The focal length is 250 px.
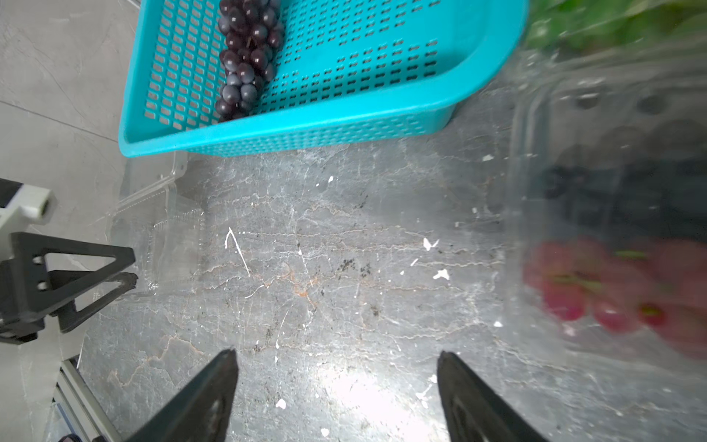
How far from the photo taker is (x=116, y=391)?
392 mm

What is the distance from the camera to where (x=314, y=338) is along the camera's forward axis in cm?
23.9

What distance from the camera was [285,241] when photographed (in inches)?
10.66

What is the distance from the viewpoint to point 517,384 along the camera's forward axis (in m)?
0.164

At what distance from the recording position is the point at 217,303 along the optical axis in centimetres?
30.8

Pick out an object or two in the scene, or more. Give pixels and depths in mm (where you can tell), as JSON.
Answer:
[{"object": "teal basket", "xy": [306, 122], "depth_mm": 141}, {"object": "empty clear container", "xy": [161, 229]}]

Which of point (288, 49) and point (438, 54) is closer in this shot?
point (438, 54)

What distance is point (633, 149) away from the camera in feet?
0.499

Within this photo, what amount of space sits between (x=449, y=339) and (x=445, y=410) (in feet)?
0.347

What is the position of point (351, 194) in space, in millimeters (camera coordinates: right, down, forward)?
(10, -25, 240)

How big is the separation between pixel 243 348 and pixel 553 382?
0.276 meters

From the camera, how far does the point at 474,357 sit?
0.580 feet

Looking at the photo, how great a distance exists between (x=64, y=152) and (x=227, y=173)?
0.383 m

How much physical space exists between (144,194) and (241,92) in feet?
0.944

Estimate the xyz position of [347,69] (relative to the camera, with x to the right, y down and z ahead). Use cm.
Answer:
(0.7, -14.7, 25.6)

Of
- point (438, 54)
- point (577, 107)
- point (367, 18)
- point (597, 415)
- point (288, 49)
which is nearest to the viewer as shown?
point (597, 415)

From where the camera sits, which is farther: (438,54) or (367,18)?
(367,18)

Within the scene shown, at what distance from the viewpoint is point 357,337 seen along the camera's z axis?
0.718ft
